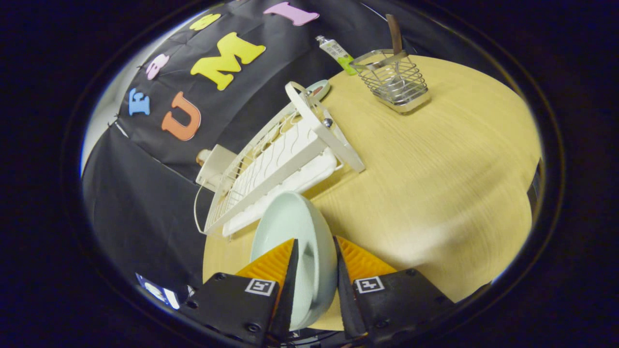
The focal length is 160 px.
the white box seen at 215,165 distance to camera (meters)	0.530
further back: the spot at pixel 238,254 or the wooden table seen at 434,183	spot at pixel 238,254
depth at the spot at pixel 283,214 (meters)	0.217
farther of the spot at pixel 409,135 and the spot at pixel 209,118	spot at pixel 209,118
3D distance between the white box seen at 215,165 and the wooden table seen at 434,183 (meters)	0.660
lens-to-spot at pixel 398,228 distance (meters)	0.122
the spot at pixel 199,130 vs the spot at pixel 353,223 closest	spot at pixel 353,223
